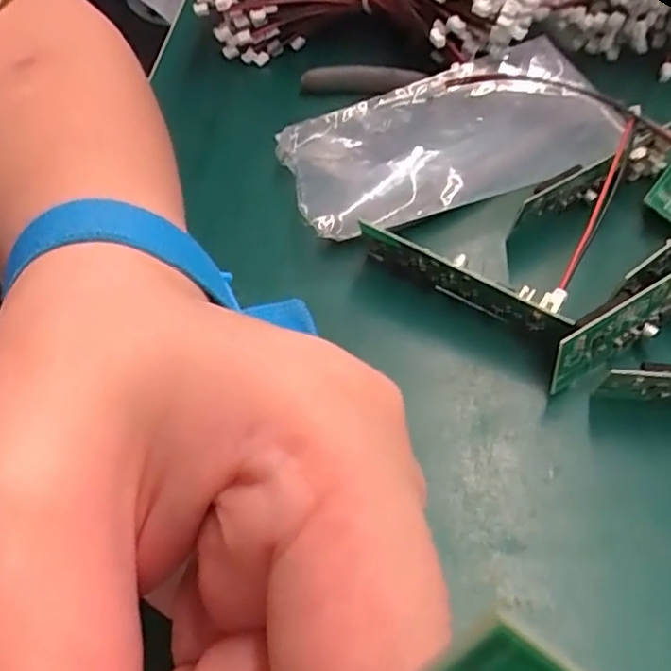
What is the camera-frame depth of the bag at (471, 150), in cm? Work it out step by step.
Opposite edges: (296, 194), (592, 88)
Actual size parallel to the image plane ≈ 12.7 cm
Size in the image = sqrt((592 - 296)^2 + (194 - 88)^2) = 314 px
Focal length ≈ 620 px
Distance = focal length * actual size / size in the image = 620 * 12.7 / 314 = 25.1 cm
